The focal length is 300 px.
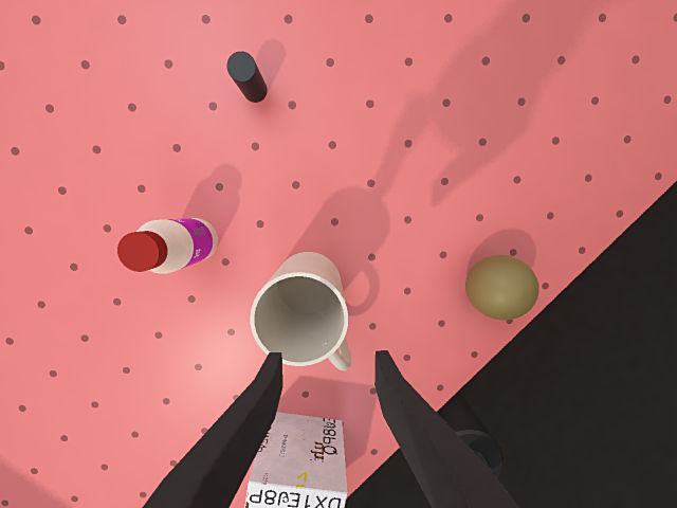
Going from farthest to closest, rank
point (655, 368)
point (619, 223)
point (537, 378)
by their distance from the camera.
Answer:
point (537, 378) > point (655, 368) > point (619, 223)

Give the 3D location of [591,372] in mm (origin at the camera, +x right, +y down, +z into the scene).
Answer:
(478, 223, 567)

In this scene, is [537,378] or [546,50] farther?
[537,378]

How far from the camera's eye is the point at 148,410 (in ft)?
1.144

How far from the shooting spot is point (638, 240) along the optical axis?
0.694 metres

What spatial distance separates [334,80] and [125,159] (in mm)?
230

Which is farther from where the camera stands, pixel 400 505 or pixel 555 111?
pixel 400 505

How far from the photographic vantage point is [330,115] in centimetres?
31.2

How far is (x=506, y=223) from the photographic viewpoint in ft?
1.100

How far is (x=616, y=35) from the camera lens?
31.2 cm

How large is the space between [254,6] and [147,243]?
0.253 m

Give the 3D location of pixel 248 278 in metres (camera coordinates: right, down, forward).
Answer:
(-0.100, 0.027, 0.332)

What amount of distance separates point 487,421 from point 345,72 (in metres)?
0.730

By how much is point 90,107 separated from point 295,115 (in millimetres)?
205

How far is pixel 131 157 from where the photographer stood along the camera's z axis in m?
0.310

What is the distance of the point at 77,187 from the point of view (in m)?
0.312

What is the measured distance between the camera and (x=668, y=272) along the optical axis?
591 mm
